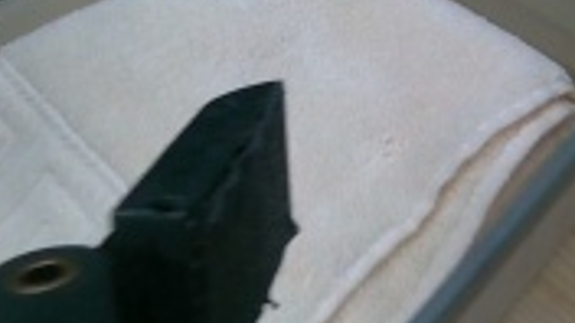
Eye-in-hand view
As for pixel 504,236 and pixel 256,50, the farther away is pixel 256,50.
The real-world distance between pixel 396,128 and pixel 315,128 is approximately 2.6cm.
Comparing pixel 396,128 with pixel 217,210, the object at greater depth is pixel 396,128.
